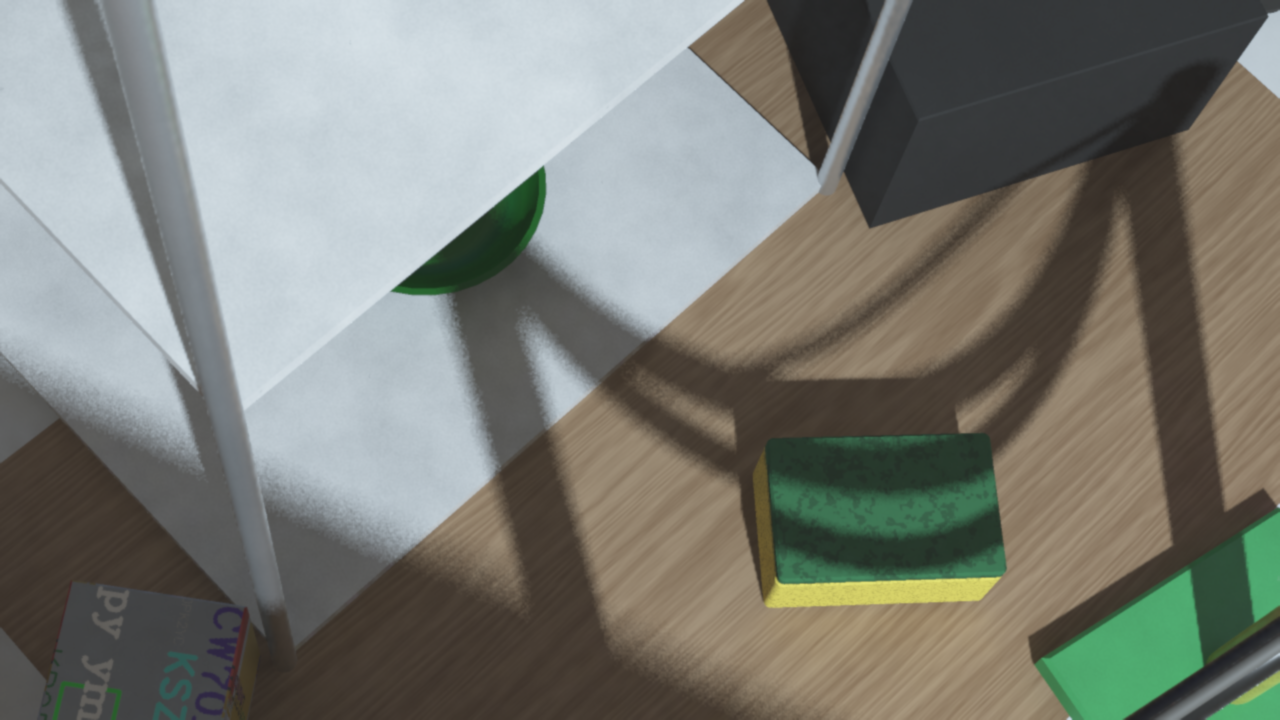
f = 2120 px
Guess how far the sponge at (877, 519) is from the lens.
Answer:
Estimated at 0.815 m.
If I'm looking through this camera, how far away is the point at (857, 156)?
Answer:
It's 0.892 m away.
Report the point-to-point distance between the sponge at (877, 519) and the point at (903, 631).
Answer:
It's about 0.055 m.
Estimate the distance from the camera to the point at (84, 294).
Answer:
I'd say 0.854 m.
